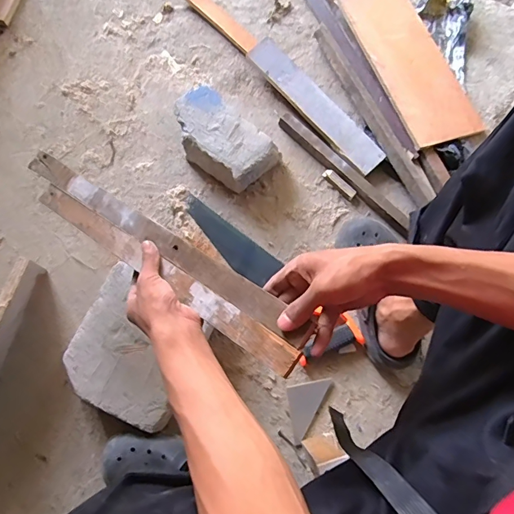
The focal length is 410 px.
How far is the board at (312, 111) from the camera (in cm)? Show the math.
Edges: (255, 45), (376, 167)
True span ~ 35.0 cm
Span in pixels = sqrt((376 - 255)**2 + (167 - 45)**2) = 172 px
Distance = focal length * true span / span in pixels = 410 * 35.0 / 172 = 83.4 cm
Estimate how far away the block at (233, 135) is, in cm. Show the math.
Edges: (176, 102), (261, 176)
True span ~ 22.5 cm
Span in pixels = sqrt((261 - 176)**2 + (176 - 102)**2) = 113 px
Distance = focal length * true span / span in pixels = 410 * 22.5 / 113 = 81.6 cm
